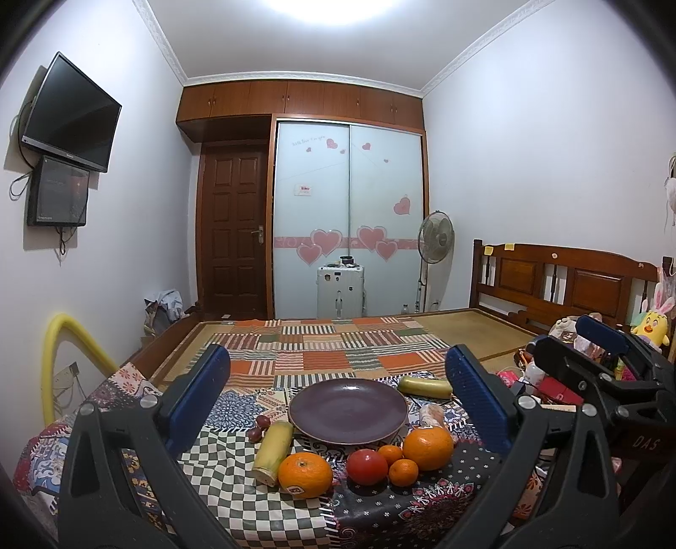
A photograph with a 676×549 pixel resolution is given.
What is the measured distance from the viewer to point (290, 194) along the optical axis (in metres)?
2.25

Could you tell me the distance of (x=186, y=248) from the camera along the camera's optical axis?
259.0 cm

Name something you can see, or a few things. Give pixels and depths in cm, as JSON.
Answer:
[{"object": "plate", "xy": [348, 411], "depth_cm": 39.3}, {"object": "fruits", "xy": [367, 462], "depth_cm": 23.8}]

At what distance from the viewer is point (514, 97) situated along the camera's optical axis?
3.667 feet

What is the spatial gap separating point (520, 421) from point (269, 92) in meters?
2.76

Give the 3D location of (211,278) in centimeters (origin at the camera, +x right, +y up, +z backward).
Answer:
(-147.9, -6.5, -275.6)

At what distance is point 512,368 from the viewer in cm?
83.8

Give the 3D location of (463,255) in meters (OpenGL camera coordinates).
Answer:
(1.018, 0.141, -1.955)

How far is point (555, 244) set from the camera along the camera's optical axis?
3.433 feet

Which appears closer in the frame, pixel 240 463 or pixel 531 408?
pixel 531 408

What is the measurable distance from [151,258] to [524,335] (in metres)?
2.72

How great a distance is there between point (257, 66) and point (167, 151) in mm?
1185

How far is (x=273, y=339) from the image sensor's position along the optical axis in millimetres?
1219

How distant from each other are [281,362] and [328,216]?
1.61 meters

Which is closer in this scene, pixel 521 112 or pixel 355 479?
pixel 355 479

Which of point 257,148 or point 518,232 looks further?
point 257,148

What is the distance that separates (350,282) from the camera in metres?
2.02

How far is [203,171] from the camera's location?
2.59 m
